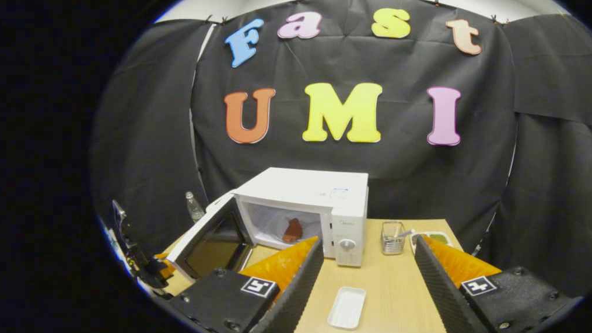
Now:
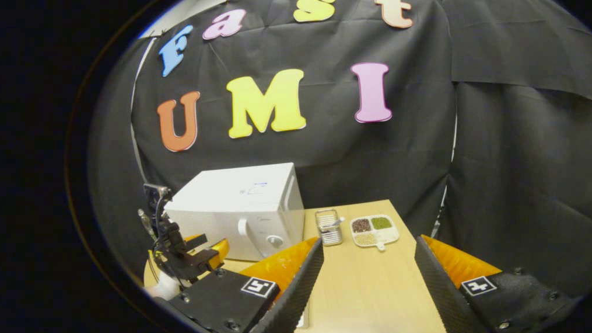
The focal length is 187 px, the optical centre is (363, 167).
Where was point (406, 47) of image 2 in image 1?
[476, 74]
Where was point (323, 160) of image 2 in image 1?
[392, 175]
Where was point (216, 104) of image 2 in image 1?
[291, 104]
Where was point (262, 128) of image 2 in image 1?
[337, 136]
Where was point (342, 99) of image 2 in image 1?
[416, 119]
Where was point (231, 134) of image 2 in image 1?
[305, 137]
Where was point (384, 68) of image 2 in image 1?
[457, 94]
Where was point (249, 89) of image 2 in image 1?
[328, 96]
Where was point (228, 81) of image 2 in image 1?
[306, 84]
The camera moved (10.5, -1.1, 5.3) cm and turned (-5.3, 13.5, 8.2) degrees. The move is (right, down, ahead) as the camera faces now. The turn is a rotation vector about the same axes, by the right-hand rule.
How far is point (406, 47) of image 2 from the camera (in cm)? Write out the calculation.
Same point in image 1: (476, 74)
Lens distortion: too large to triangulate
Depth by eye ≈ 71.5 cm
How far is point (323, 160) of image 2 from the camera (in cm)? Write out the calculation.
Same point in image 1: (392, 175)
Lens distortion: small
With the camera's turn undone = (392, 175) rotated by (5.3, -13.5, -8.2) degrees = (347, 157)
Parallax in x = 347 − 323 = 24 px
Pixels from centre = 347 − 363 = -16 px
Depth = (focal length × move right − pixels from centre × move ahead) ÷ parallax = (187 × 10.5 − (-16) × 5.3) ÷ 24 = (1963.5 − (-84.8)) ÷ 24 = 2048.3 ÷ 24 = 85.3 cm
